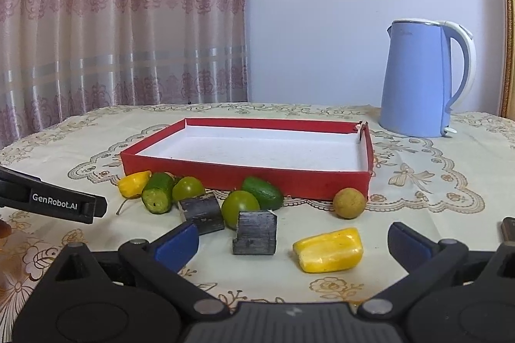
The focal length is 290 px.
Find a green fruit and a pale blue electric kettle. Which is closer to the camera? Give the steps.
Green fruit: at (268, 195), depth: about 27.1 cm
Pale blue electric kettle: at (418, 101), depth: about 50.4 cm
Depths: 27.1 < 50.4
Closer to the camera: green fruit
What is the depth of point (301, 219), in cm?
26.8
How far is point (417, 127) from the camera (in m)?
0.516
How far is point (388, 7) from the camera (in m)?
1.022
